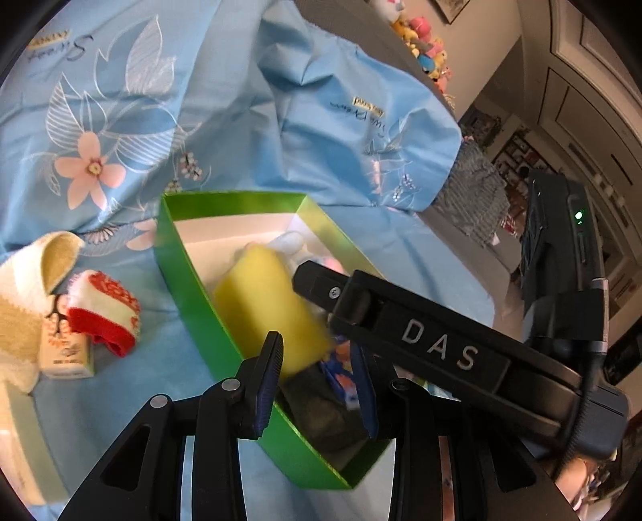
[request] Where in the image can you see any box? Not visible? Then just say not visible.
[reply] column 189, row 289
[request] Any blue flowered sheet in view?
[reply] yes
[request] Which is the far one, point column 293, row 249 or point column 192, row 186?
[reply] Point column 192, row 186 is deeper.
[request] In this picture, how far from the camera is point column 481, row 137? (in centimeters)
[reply] Close to 302.3cm.
